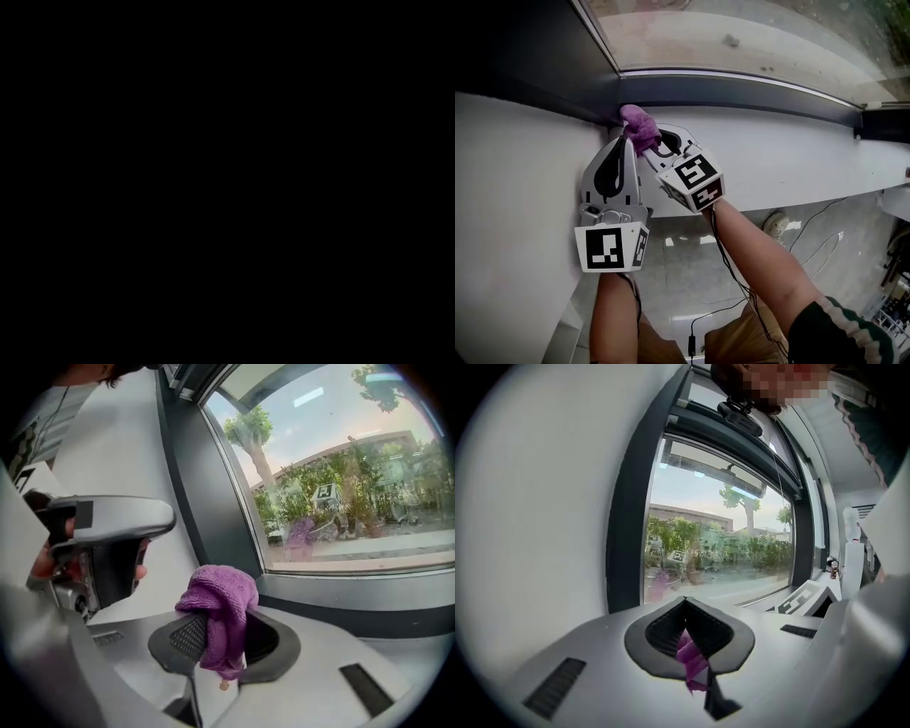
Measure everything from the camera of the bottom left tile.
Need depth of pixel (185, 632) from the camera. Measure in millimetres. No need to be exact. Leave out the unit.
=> 61
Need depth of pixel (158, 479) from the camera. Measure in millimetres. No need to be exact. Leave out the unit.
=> 161
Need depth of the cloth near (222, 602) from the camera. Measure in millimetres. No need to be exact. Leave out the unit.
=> 79
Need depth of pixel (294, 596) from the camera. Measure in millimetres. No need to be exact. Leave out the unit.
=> 143
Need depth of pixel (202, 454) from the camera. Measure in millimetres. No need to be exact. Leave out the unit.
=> 168
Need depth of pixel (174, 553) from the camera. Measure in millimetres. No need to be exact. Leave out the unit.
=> 171
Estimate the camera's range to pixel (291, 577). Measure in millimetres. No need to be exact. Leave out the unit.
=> 195
